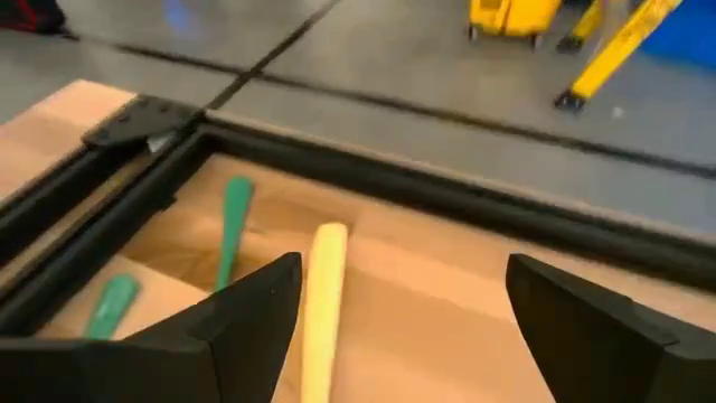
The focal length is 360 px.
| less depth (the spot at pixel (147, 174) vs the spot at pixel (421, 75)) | The spot at pixel (147, 174). |
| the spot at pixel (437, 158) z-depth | 1.30 meters. |
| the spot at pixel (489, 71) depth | 1.69 meters. |
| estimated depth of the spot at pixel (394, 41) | 1.90 meters. |
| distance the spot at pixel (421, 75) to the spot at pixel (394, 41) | 0.35 meters. |
